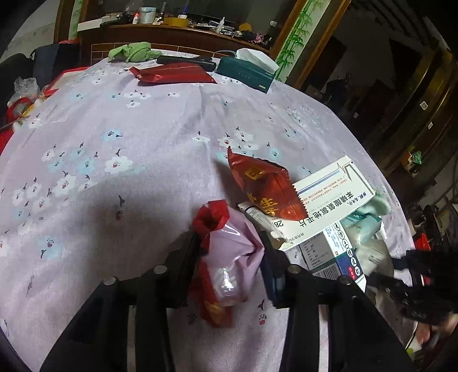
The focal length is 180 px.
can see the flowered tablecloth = Y
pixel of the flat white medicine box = column 329, row 195
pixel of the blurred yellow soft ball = blurred yellow soft ball not found
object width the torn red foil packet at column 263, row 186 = 3.5 centimeters
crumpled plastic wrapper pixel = column 229, row 257
